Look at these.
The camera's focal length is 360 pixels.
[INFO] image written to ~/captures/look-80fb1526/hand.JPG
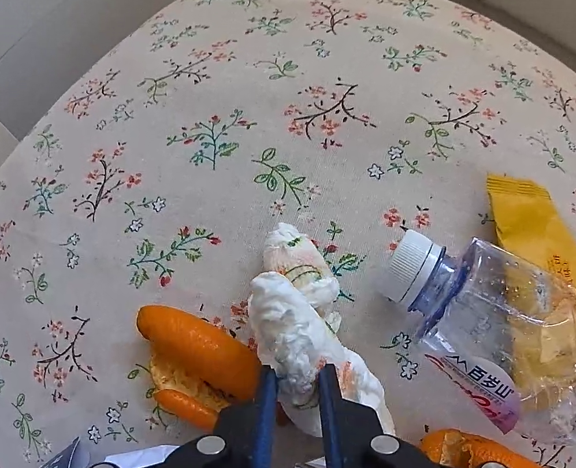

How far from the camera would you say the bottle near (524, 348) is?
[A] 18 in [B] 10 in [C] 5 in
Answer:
C
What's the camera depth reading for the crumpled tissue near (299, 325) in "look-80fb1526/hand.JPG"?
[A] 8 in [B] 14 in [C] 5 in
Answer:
C
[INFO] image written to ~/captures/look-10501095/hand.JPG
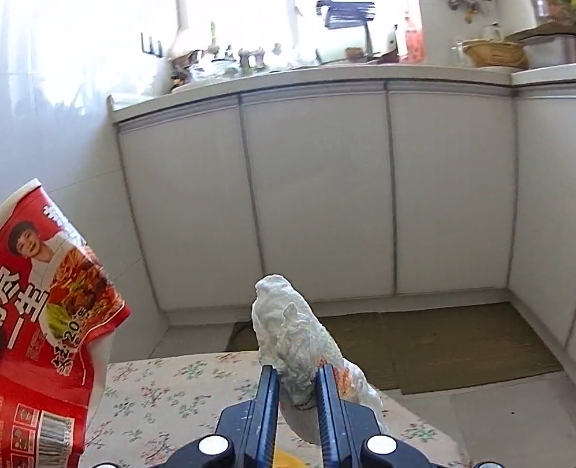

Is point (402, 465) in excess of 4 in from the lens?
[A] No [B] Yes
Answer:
A
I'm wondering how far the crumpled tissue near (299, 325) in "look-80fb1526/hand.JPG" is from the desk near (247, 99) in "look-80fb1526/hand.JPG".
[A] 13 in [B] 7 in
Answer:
B
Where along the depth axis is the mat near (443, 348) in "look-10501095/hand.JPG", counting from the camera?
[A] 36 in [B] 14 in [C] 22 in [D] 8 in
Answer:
A
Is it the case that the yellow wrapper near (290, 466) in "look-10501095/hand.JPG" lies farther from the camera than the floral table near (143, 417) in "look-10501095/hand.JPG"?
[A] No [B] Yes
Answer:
A
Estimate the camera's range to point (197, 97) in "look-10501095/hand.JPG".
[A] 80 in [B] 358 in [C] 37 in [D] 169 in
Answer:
C
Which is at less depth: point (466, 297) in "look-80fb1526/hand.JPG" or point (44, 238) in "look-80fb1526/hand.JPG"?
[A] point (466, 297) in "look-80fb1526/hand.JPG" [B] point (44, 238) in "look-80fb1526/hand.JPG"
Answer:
A
